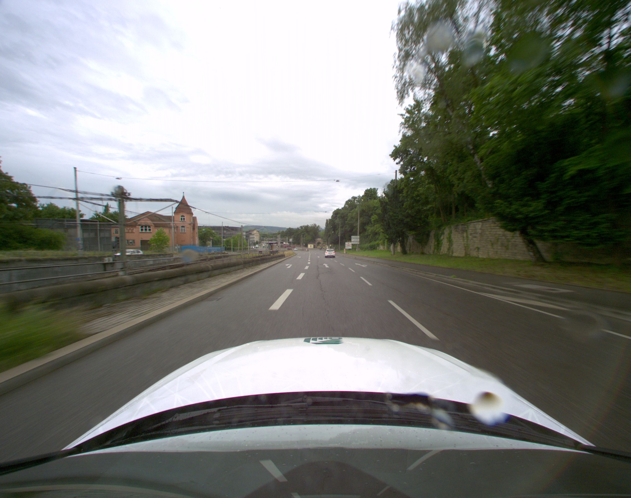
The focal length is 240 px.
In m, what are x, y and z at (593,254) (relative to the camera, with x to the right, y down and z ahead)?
(13.47, 0.36, 11.62)

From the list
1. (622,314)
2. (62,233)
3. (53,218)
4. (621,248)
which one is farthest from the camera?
(53,218)

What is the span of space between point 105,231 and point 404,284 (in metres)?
72.9

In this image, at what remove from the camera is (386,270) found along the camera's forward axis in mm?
15379

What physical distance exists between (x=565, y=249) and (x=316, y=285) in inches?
553

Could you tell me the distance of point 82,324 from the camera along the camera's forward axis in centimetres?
376

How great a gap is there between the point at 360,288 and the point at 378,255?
23.4m

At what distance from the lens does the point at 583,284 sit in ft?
25.5

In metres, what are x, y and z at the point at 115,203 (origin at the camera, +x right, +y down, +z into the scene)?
(-14.44, -3.08, 16.70)

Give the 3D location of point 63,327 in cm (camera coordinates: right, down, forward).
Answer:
(-395, 121, 364)

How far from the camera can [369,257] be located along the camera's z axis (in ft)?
102

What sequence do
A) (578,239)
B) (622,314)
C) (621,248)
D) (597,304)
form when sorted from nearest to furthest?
(622,314)
(597,304)
(578,239)
(621,248)

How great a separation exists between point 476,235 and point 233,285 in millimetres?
19640

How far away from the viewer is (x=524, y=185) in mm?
12586

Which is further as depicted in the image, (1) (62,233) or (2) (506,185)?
(1) (62,233)

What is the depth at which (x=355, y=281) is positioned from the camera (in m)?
10.6

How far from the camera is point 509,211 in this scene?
11002mm

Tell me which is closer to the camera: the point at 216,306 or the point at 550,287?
the point at 216,306

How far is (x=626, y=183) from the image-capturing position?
9.76 meters

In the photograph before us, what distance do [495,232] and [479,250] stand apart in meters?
2.27

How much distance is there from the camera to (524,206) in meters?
10.8

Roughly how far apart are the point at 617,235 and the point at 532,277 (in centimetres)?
529
